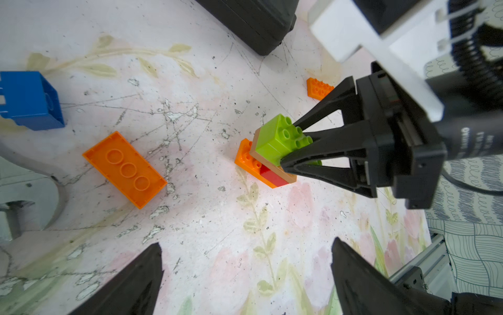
A person stands in front of the camera, facing it. Which of their hands, left or right, is nearer to the upturned orange brick at pixel (123, 169)?
right
If you tore the picture into two strips with a vertical tear separating the upturned orange brick at pixel (123, 169) from the red brick at pixel (272, 177), which strip would the red brick at pixel (272, 177) be on, the left or right strip?
right
